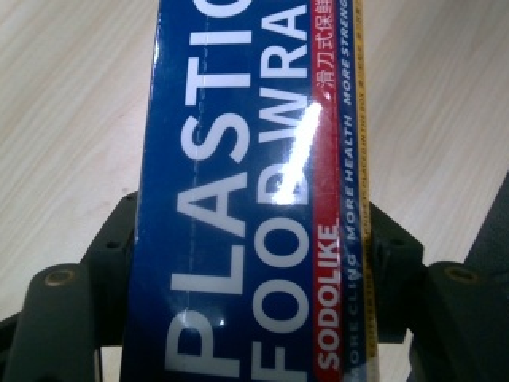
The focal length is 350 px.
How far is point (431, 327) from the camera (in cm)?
6.6
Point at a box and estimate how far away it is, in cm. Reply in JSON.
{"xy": [252, 304], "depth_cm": 6.9}
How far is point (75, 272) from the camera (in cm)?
7.1
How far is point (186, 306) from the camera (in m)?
0.071
